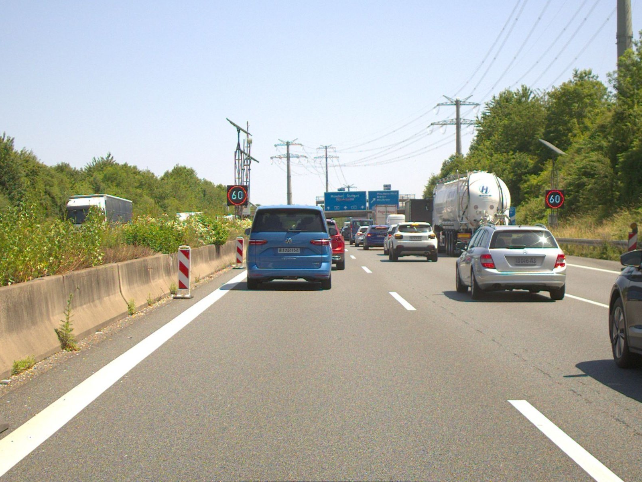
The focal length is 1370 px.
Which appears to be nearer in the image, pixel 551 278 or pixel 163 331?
pixel 163 331

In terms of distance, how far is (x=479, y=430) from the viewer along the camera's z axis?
998 centimetres

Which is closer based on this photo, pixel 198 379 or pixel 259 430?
pixel 259 430

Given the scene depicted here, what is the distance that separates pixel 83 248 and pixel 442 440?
1043 cm

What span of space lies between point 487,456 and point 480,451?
0.48ft

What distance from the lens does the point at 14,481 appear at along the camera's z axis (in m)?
7.96

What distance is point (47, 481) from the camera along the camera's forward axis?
26.0 ft

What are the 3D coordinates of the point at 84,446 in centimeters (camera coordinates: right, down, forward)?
(-159, 137, 928)

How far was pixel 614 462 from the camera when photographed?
8699 mm

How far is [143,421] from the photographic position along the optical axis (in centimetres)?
1023

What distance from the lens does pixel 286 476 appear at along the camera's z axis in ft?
27.0

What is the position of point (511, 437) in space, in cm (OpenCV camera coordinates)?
(134, 136, 963)

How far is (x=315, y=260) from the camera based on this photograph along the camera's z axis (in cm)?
2976

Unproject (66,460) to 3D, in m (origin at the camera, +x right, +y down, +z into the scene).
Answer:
(-1.59, 1.36, 8.59)

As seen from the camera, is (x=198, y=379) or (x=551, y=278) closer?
(x=198, y=379)

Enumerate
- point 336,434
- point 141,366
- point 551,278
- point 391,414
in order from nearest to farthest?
point 336,434, point 391,414, point 141,366, point 551,278

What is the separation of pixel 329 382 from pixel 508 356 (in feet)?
10.8

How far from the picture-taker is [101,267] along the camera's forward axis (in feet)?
64.6

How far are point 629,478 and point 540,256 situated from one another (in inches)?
683

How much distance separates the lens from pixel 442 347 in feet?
54.1

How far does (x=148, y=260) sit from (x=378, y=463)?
16.1 meters

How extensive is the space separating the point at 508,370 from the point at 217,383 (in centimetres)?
308

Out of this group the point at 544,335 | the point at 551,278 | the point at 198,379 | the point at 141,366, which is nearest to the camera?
the point at 198,379
